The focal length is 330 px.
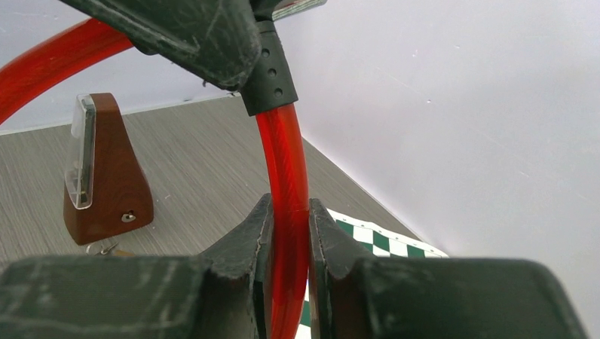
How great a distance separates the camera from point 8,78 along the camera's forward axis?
0.360ft

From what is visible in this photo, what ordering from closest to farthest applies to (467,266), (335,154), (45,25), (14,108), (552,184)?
(467,266) < (14,108) < (552,184) < (45,25) < (335,154)

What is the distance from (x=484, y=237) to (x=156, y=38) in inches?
25.98

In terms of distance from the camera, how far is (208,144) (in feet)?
2.24

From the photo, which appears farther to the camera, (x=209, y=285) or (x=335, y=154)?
(x=335, y=154)

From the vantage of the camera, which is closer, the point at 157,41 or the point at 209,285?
the point at 209,285

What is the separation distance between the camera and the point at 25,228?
435 mm

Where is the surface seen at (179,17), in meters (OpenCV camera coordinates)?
(-0.027, -0.034, 0.071)

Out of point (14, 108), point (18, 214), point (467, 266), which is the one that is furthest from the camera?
point (18, 214)

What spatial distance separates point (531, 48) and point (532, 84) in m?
0.05

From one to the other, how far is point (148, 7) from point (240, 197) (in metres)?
0.54

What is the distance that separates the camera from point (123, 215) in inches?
17.87

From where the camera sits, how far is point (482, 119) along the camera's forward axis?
0.55 m

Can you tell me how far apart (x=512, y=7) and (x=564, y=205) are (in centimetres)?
31.0

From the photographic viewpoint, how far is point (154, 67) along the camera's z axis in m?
0.74

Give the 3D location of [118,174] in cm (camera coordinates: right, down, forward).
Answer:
(-23.4, 0.6, 41.7)

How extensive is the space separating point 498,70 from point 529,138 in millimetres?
118

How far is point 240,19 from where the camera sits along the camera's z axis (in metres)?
0.07

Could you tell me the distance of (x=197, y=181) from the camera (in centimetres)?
59.5

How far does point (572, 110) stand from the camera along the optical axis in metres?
0.46

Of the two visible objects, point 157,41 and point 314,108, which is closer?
point 157,41

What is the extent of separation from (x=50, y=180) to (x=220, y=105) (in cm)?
39.9

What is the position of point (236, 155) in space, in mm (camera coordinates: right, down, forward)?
(-133, -29, 682)
